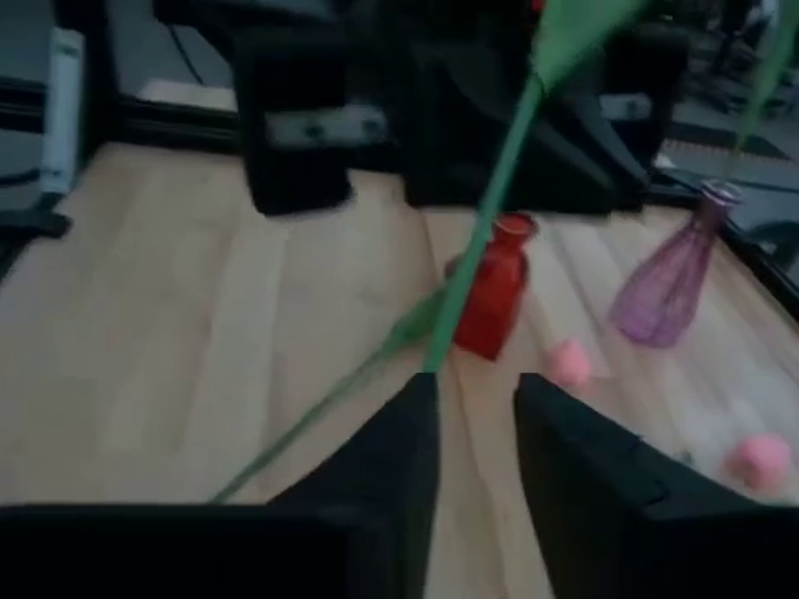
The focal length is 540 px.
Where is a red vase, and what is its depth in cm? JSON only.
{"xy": [500, 282], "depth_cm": 39.7}
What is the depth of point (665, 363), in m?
0.469
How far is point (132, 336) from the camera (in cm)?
37.4
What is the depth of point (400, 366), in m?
0.405
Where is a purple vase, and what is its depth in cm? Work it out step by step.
Location: (655, 305)
Edges: (632, 340), (737, 190)
Apparent size = sqrt((737 - 632)^2 + (340 - 190)^2) = 183 px
Actual size ≈ 14.9 cm
Depth = focal length * actual size / apparent size = 540 * 14.9 / 183 = 44.0 cm
